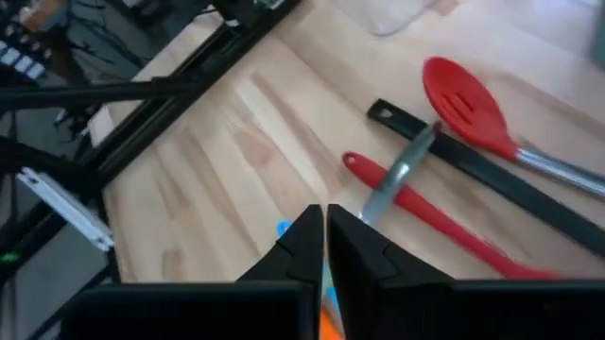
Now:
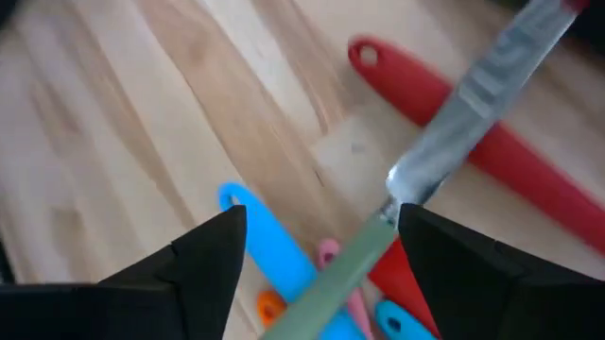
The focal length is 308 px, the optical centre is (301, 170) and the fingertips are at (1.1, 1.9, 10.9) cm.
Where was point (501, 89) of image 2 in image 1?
[405, 170]
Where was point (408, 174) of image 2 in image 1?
[370, 209]
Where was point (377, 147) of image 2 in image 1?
[358, 202]
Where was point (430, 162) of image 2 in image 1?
[376, 204]
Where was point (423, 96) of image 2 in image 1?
[375, 176]
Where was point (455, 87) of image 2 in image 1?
[389, 171]
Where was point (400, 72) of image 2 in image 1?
[365, 166]
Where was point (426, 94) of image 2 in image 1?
[377, 175]
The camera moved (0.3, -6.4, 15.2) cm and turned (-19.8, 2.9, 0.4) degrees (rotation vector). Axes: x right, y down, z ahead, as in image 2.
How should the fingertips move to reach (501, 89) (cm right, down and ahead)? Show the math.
In image 1: (405, 170)
Lens distortion: small
Without the rotation = (405, 170) rotated by (19.8, -2.9, -0.4) degrees = (393, 59)
Parallax in x = 393 - 501 = -108 px
Pixels from centre = 393 - 301 = 92 px
Depth = (focal length * move right - pixels from centre * move ahead) / parallax = (308 * 0.3 - 92 * 15.2) / (-108) = (92.4 - 1398.4) / (-108) = -1306 / (-108) = 12.1 cm
Right of the camera = (x - centre x) * depth / focal length = (501 - 301) * 12.1 / 308 = 7.9 cm
Down from the camera = (y - centre y) * depth / focal length = (89 - 170) * 12.1 / 308 = -3.2 cm
From the fingertips = (right, down, depth) - fingertips = (7.9, -3.2, 12.1) - (1.1, 1.9, 10.9) = (6.8, -5.1, 1.2) cm
Would closing now pinch that exact spot? no
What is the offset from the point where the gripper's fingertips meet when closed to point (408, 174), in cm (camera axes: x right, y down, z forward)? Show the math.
In image 1: (370, 209)
Lens distortion: small
Without the rotation = (370, 209) rotated by (19.8, -2.9, -0.4) degrees = (355, 101)
Parallax in y = 101 - 174 = -73 px
Pixels from centre = 101 - 170 = -69 px
Depth = (focal length * move down - pixels from centre * move ahead) / parallax = (308 * (-6.4) - (-69) * 15.2) / (-73) = (-1971.2 - (-1048.8)) / (-73) = -922.4 / (-73) = 12.6 cm
Right of the camera = (x - centre x) * depth / focal length = (408 - 301) * 12.6 / 308 = 4.4 cm
Down from the camera = (y - centre y) * depth / focal length = (174 - 170) * 12.6 / 308 = 0.2 cm
From the fingertips = (right, down, depth) - fingertips = (4.4, 0.2, 12.6) - (1.1, 1.9, 10.9) = (3.3, -1.7, 1.7) cm
Would closing now pinch that exact spot? no
